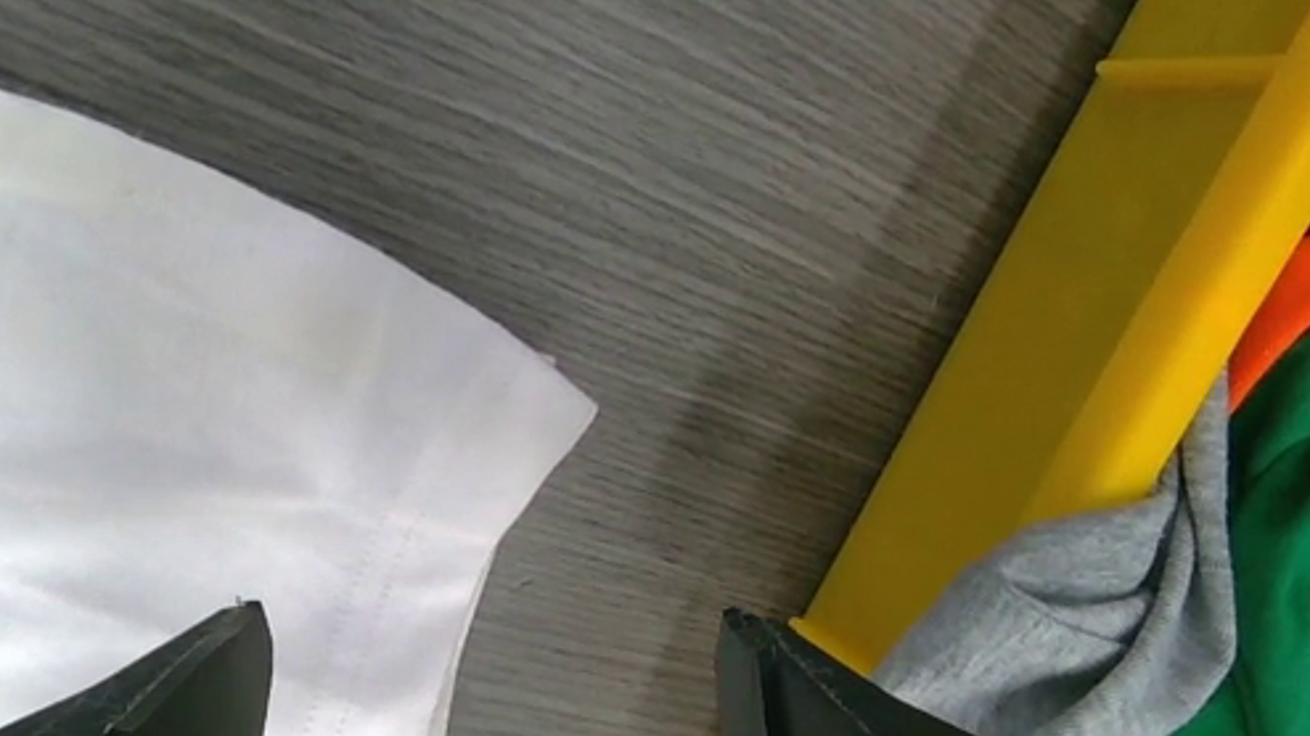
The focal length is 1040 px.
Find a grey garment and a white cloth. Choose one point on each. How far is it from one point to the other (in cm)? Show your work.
Grey garment: at (1083, 639), depth ≈ 15.6 cm
White cloth: at (25, 393), depth ≈ 16.5 cm
Gap in the image plane ≈ 16.9 cm
Depth gap = 16.5 - 15.6 = 0.9 cm
Distance = √(gap in the image plane² + depth gap²) = √(16.9² + 0.9²) = 16.9 cm
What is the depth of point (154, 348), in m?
0.168
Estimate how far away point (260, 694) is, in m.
0.145
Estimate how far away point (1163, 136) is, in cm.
18.4
